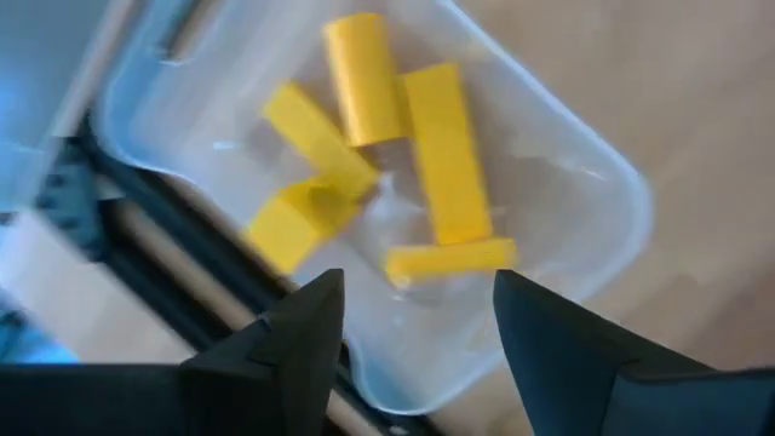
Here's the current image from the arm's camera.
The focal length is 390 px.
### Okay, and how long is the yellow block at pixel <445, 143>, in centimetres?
About 9.0 cm.

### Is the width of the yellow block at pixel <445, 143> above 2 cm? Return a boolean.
true

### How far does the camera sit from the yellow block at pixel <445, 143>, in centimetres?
Somewhere near 20.1 cm.

